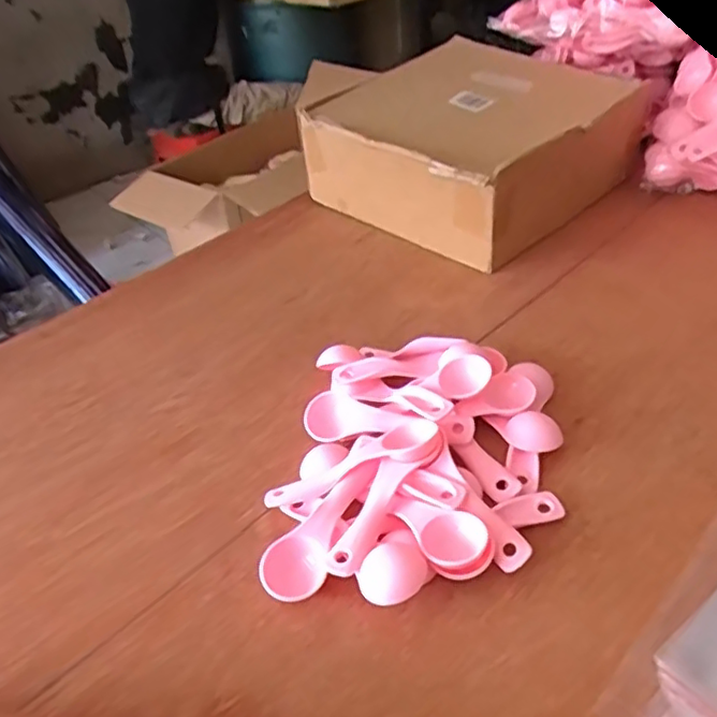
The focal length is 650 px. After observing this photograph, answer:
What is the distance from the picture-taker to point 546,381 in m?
0.458

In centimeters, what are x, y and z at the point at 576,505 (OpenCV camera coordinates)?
(13.0, 8.7, 38.4)

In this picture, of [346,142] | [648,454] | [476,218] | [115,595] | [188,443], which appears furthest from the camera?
[346,142]

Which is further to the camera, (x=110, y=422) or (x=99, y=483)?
(x=110, y=422)

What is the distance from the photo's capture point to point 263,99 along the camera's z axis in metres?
2.544

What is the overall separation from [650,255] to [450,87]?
0.305m

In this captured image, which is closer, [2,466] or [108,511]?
[108,511]

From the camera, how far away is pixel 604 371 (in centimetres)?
47.7

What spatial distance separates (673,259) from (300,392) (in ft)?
1.169

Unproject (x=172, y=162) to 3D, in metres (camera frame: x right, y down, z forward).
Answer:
(-0.694, -0.730, 2.406)

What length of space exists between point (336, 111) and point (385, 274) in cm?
21.2

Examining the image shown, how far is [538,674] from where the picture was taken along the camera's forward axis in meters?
0.310

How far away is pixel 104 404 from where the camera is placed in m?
0.506

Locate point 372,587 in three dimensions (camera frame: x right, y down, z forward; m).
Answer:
(0.007, 0.117, 0.328)

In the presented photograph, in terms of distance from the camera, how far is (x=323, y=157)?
2.265 ft

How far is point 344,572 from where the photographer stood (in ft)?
1.114

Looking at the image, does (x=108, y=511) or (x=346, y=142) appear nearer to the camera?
(x=108, y=511)

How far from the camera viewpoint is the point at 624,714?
0.290 meters

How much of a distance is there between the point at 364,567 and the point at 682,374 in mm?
279

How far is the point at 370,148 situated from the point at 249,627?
452 mm

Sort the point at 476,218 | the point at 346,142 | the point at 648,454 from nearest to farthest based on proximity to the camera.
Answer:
the point at 648,454 < the point at 476,218 < the point at 346,142

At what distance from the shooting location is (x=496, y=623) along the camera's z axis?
33.1cm

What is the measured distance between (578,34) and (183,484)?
67.7 cm
